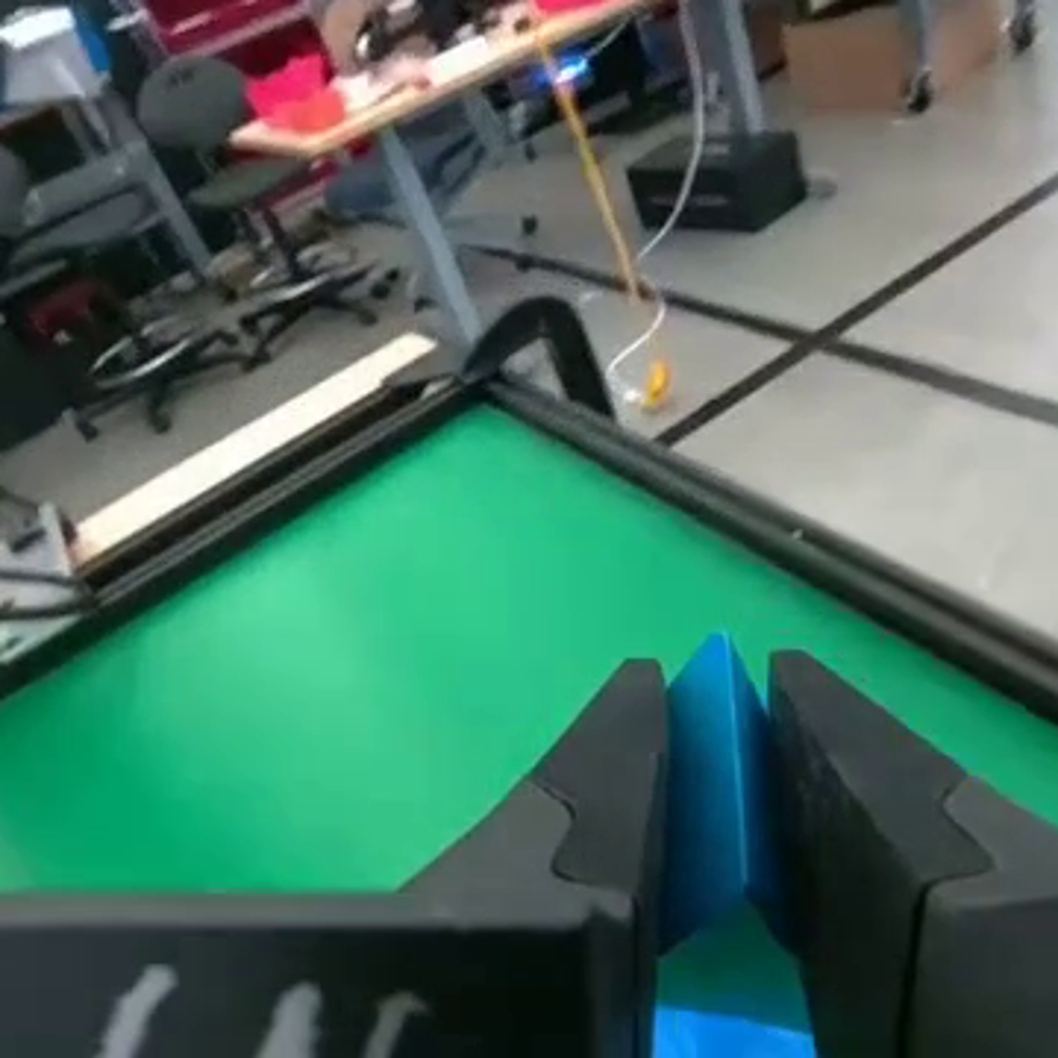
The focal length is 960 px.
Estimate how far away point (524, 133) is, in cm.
428.9
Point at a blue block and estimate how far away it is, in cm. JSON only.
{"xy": [715, 833], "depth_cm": 8.6}
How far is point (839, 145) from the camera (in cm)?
322.9
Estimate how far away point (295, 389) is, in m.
3.046
